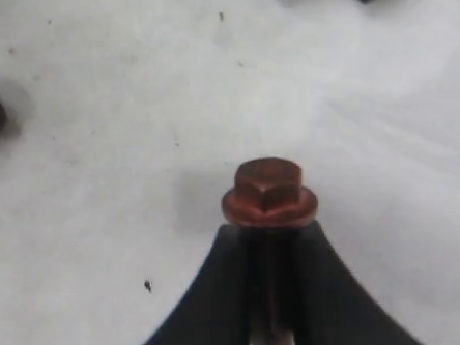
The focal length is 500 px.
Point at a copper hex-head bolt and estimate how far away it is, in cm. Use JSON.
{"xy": [267, 198], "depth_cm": 9.6}
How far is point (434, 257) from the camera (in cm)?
18.2
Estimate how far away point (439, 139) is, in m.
0.181
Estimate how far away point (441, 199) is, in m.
0.181
